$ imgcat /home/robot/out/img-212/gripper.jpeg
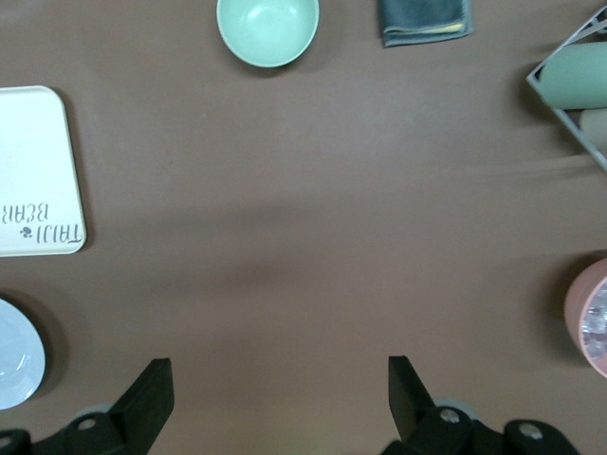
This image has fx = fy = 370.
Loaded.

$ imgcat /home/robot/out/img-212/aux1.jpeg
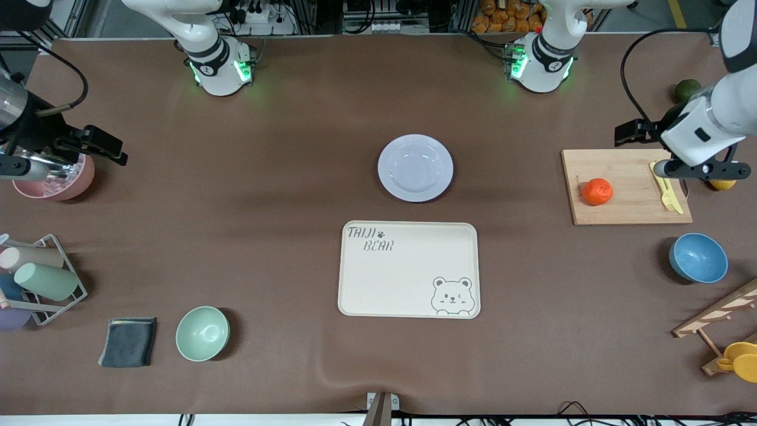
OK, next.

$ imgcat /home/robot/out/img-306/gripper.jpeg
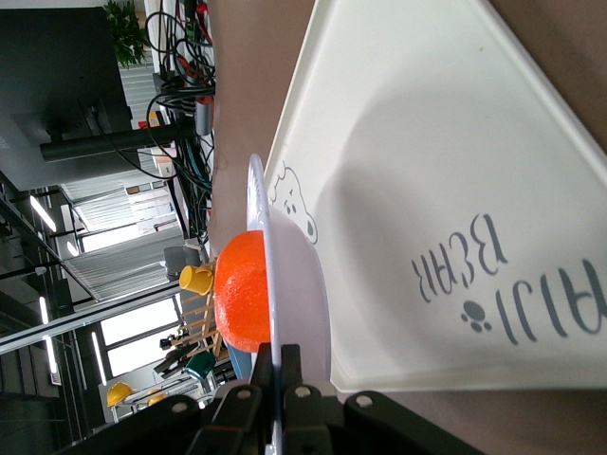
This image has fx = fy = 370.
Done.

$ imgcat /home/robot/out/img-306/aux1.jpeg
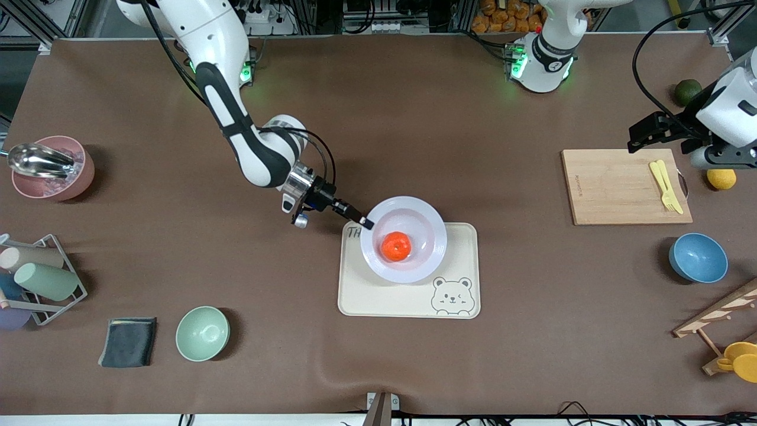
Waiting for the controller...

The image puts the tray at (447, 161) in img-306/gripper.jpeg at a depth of twenty centimetres.
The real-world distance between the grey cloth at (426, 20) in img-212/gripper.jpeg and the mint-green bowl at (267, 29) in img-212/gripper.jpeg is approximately twenty-two centimetres.
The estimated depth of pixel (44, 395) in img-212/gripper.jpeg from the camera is sixty-eight centimetres.
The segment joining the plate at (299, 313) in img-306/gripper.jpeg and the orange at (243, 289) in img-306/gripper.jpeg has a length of five centimetres.
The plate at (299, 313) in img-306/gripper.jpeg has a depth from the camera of sixteen centimetres.
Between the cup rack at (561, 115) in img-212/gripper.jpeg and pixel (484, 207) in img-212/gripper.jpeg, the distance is sixteen centimetres.
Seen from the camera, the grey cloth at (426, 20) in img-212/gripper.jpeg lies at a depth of fifty centimetres.
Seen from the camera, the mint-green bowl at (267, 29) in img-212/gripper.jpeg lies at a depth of fifty-two centimetres.
